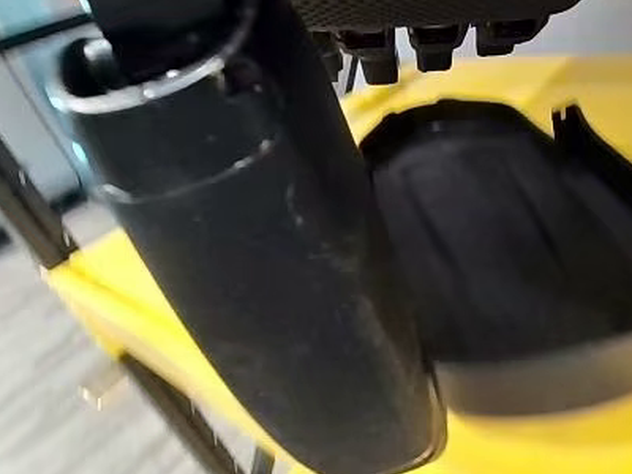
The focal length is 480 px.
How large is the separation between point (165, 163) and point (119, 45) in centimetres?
1.4

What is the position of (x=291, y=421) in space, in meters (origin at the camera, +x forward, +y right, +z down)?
(0.080, -0.004, 0.029)

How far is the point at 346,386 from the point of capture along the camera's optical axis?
75 mm

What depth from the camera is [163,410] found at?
1.578 ft

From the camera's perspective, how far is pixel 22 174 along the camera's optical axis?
1.263 feet

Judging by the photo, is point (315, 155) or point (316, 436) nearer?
point (315, 155)

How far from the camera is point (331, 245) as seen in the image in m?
0.062

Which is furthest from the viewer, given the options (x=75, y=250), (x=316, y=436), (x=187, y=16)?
(x=75, y=250)

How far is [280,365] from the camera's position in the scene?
72 mm

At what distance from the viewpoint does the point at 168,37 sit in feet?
0.177

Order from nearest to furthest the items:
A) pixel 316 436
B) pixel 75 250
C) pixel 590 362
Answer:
pixel 316 436, pixel 590 362, pixel 75 250

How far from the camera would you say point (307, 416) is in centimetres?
7.9

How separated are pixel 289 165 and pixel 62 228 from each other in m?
0.396

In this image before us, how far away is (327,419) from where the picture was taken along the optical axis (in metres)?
0.080

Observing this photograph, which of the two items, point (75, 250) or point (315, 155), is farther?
point (75, 250)

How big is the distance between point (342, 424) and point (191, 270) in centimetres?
3.7

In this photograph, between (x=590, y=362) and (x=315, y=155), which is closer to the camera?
(x=315, y=155)

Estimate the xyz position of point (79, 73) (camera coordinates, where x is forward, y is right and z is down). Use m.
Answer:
(0.056, -0.026, -0.018)

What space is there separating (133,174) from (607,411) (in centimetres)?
16.5

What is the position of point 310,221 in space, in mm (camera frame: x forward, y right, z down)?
(60, -1, -2)

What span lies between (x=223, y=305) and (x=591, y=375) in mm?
109

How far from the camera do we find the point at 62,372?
3.875ft

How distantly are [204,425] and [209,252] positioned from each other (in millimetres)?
505
